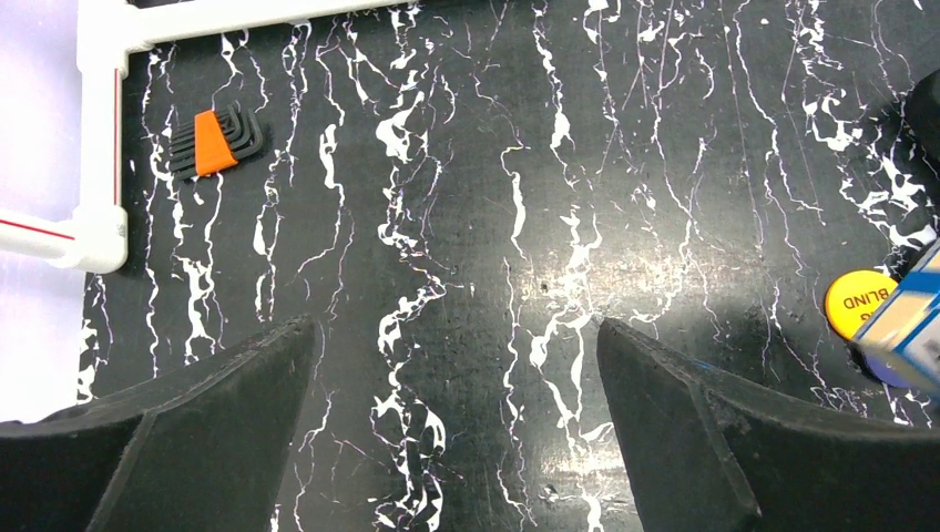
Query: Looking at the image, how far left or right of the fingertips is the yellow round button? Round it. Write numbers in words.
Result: right twenty-six centimetres
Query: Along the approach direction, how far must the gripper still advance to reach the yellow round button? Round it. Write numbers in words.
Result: eleven centimetres
